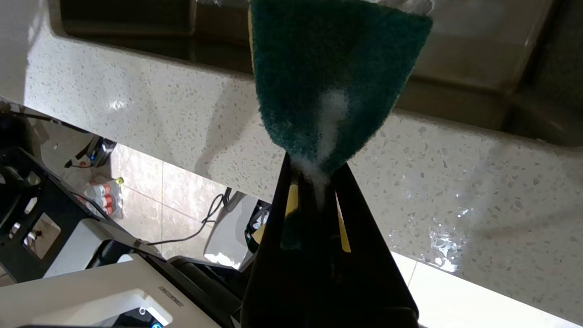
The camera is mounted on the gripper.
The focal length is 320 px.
(1) Tell me how far into the scene point (2, 319) sits, measured from the camera. No need to be exact.
Solution: 239 millimeters
(2) What's the range from the camera to point (10, 155)? No need to be exact.
Solution: 513 millimeters
(3) Which one is farther, camera-wise: point (146, 164) or point (3, 313)?
Solution: point (146, 164)
(4) Compared with point (191, 185), is point (206, 154) farther from the camera? Return a boolean.
Solution: false
(5) How far is point (146, 164) from point (206, 154)? No need to be exact.
Solution: 1475 millimeters
(6) What's the distance from my viewpoint to point (165, 179)? No need to be exact.
Solution: 1576 millimeters
(7) Point (165, 179) and point (191, 185): distance? No need to be exact.
Solution: 162 millimeters
(8) how far point (10, 155) from point (2, 319)
No need to be exact.
Solution: 388 millimeters
